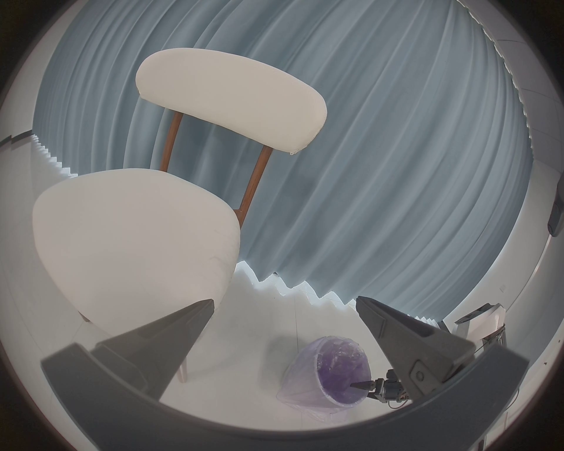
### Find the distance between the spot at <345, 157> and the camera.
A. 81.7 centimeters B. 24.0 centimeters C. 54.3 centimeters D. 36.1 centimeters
C

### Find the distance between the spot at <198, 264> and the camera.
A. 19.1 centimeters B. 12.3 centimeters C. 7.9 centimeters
A

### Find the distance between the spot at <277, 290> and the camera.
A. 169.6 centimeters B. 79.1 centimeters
B

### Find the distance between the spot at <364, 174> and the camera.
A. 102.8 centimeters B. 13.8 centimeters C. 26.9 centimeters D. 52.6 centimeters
D

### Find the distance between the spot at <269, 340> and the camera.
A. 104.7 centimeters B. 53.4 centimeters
B

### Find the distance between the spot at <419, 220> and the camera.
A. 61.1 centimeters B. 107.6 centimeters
A

